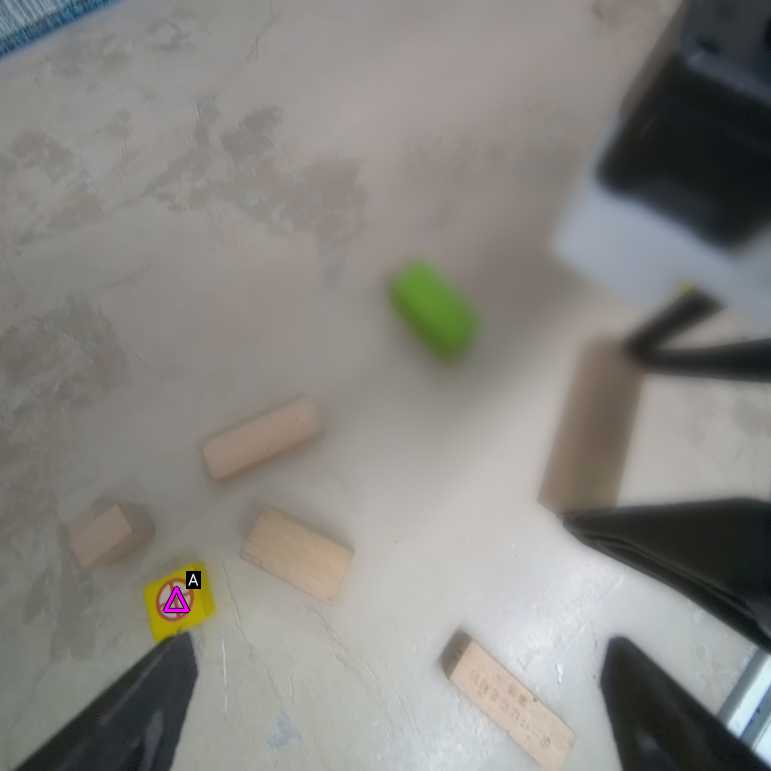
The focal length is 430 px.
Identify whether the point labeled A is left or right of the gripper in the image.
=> Left.
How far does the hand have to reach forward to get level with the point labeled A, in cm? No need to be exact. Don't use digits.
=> Eleven centimetres.
